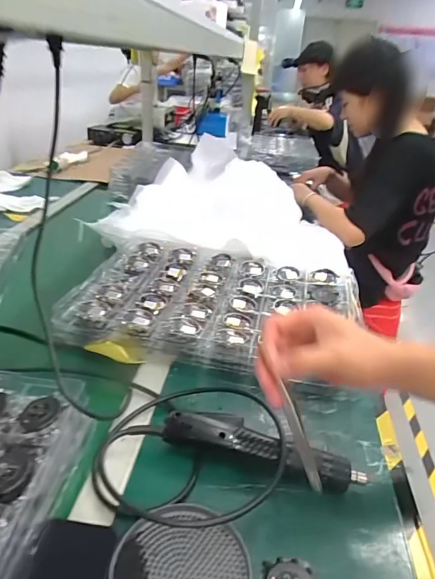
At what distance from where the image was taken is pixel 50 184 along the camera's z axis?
1317mm

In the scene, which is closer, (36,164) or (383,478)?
(383,478)

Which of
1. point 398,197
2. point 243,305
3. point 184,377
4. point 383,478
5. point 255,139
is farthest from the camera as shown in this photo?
point 255,139

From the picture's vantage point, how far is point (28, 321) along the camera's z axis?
0.66 meters

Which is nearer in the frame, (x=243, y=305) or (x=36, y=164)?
(x=243, y=305)

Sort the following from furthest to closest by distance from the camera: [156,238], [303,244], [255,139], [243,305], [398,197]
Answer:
1. [255,139]
2. [303,244]
3. [398,197]
4. [156,238]
5. [243,305]

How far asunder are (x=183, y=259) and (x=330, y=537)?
0.52 meters

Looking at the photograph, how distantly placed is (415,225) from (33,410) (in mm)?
1118

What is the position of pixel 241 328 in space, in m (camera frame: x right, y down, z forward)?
(0.035, 0.058, 0.605)

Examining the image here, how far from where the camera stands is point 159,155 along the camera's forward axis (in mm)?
1384

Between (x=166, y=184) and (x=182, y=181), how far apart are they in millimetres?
41

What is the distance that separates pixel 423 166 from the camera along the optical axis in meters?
1.08

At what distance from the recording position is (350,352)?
35.9 centimetres

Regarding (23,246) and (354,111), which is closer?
(23,246)

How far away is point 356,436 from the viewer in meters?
0.51

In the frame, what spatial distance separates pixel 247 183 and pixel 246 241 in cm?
20.2

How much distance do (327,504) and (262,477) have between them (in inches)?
2.75

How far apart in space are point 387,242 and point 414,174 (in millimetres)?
218

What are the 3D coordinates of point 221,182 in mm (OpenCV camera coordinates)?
(10, -265, 1004)

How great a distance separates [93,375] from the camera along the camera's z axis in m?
0.55

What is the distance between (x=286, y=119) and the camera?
6.889 ft

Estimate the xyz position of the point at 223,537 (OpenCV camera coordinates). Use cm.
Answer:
(0.6, 22.6, 37.0)

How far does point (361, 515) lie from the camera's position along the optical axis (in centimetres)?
41.8
